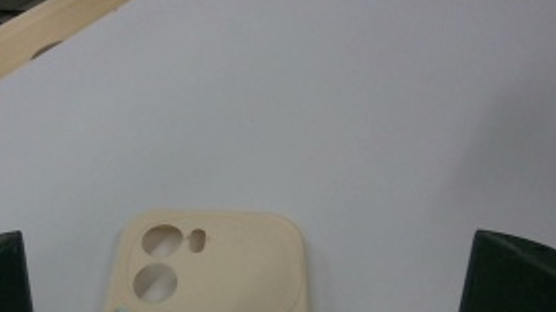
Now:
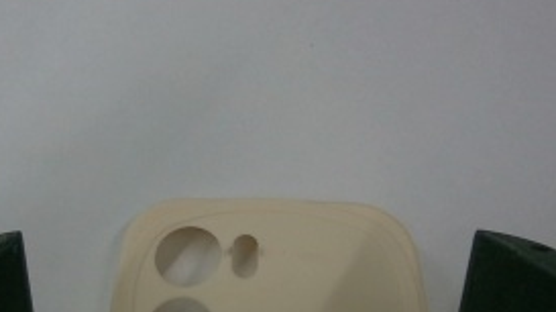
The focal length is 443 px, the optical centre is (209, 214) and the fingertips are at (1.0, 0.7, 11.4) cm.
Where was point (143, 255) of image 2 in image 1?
[134, 241]
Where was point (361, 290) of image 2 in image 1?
[268, 260]
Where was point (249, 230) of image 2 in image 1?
[200, 226]
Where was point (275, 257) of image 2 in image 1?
[216, 241]
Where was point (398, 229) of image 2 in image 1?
[292, 227]
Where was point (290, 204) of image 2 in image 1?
[228, 212]
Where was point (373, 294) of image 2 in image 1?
[275, 262]
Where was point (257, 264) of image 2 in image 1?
[205, 244]
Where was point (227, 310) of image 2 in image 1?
[185, 270]
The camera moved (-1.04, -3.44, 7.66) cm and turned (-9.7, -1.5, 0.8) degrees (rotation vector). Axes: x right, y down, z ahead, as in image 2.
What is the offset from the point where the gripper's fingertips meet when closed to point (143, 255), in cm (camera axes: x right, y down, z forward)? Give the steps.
In image 1: (134, 241)
Lens distortion: small
Without the rotation = (134, 241) rotated by (9.7, 1.5, -0.8) degrees = (146, 167)
Disparity in y = 167 - 255 = -88 px
Pixels from centre = 167 - 214 = -47 px
Depth = (focal length · move down - pixels from centre · move ahead) / disparity = (443 · (-3.44) - (-47) · 7.66) / (-88) = (-1523.92 - (-360.02)) / (-88) = -1163.9 / (-88) = 13.2 cm
Right of the camera = (x - centre x) · depth / focal length = (143 - 209) · 13.2 / 443 = -2.0 cm
Down from the camera = (y - centre y) · depth / focal length = (255 - 214) · 13.2 / 443 = 1.2 cm
From the fingertips = (right, down, depth) - fingertips = (-2.0, 1.2, 13.2) - (1.0, 0.7, 11.4) = (-3.0, 0.5, 1.8) cm
If I closed now, would that point be between the fingertips? no
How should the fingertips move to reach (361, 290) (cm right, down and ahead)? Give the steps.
In image 1: (268, 260)
Lens distortion: small
Without the rotation = (268, 260) rotated by (9.7, 1.5, -0.8) degrees = (280, 184)
Disparity in y = 184 - 290 = -106 px
Pixels from centre = 184 - 214 = -30 px
Depth = (focal length · move down - pixels from centre · move ahead) / disparity = (443 · (-3.44) - (-30) · 7.66) / (-106) = (-1523.92 - (-229.8)) / (-106) = -1294.12 / (-106) = 12.2 cm
Right of the camera = (x - centre x) · depth / focal length = (361 - 209) · 12.2 / 443 = 4.2 cm
Down from the camera = (y - centre y) · depth / focal length = (290 - 214) · 12.2 / 443 = 2.1 cm
From the fingertips = (right, down, depth) - fingertips = (4.2, 2.1, 12.2) - (1.0, 0.7, 11.4) = (3.2, 1.4, 0.8) cm
If I closed now, would that point be between the fingertips? maybe
